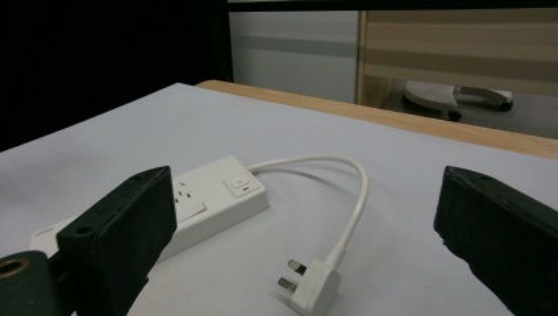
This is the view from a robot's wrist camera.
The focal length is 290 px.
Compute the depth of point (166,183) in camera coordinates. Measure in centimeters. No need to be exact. about 8 cm
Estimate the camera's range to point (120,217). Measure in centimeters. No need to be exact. about 6 cm
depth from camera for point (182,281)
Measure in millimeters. about 238 mm
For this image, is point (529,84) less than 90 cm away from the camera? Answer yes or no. no
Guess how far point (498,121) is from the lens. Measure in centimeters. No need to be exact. about 154 cm
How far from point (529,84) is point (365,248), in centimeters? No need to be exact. about 137 cm
